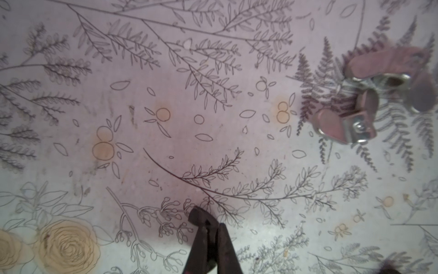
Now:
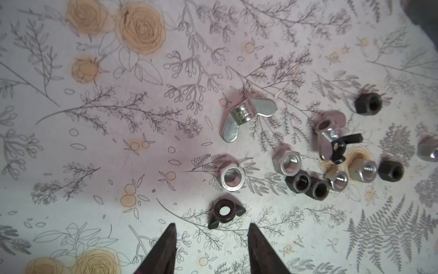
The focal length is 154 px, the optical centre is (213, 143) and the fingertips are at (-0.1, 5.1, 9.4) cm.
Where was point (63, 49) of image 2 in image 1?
out of view
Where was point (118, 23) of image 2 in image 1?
[37, 250]
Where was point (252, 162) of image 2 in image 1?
out of view
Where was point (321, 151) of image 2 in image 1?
out of view
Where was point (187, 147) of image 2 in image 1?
out of view
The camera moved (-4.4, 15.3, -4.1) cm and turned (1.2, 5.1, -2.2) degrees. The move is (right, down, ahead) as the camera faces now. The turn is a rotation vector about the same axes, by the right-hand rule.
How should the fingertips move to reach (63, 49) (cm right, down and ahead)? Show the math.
Match in image 1: out of view, so can't triangulate
Depth ≈ 12.1 cm
Right of the camera ≈ -11.8 cm
Down from the camera ≈ -7.0 cm
From the fingertips = (right, down, depth) - fingertips = (-11.8, -7.0, 12.1) - (-0.1, 5.1, 9.4) = (-11.7, -12.1, 2.7) cm
Between the fingers? no
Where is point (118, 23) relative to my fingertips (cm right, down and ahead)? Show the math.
Match in image 1: (37, 250)
Lens distortion: small
With the camera's turn undone = (37, 250) rotated by (-1.2, -5.1, 2.2) degrees = (-6, 260)
Disparity in y = 260 - 23 = 237 px
Pixels from centre = 260 - 143 = 117 px
Depth = (focal length × move down - pixels from centre × move ahead) / disparity = (154 × 15.3 - 117 × (-4.1)) / 237 = (2356.2 - (-479.7)) / 237 = 2835.9 / 237 = 12.0 cm
Right of the camera ≈ -7.4 cm
Down from the camera ≈ -8.8 cm
From the fingertips = (right, down, depth) - fingertips = (-7.4, -8.8, 12.0) - (-0.1, 5.1, 9.4) = (-7.3, -13.9, 2.6) cm
Between the fingers? no
